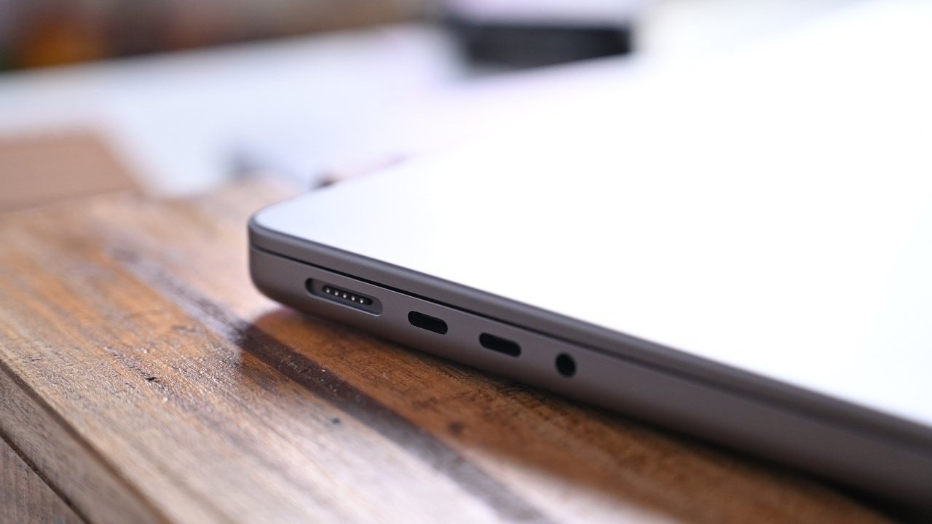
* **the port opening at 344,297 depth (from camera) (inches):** 9.8
